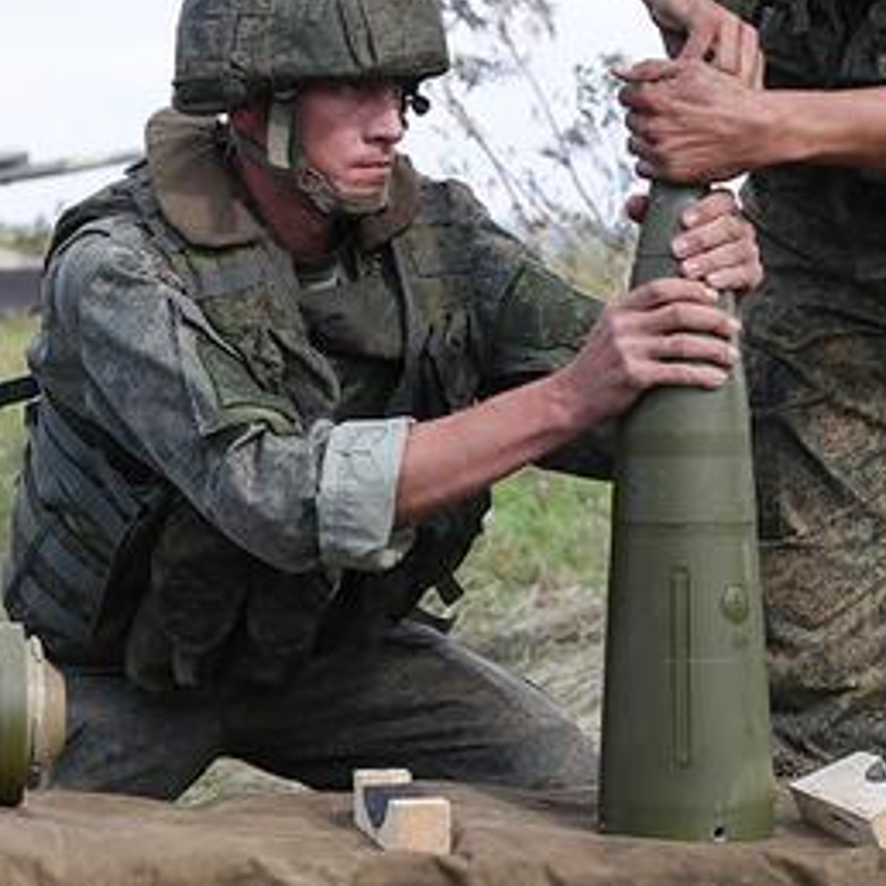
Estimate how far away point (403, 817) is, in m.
3.551
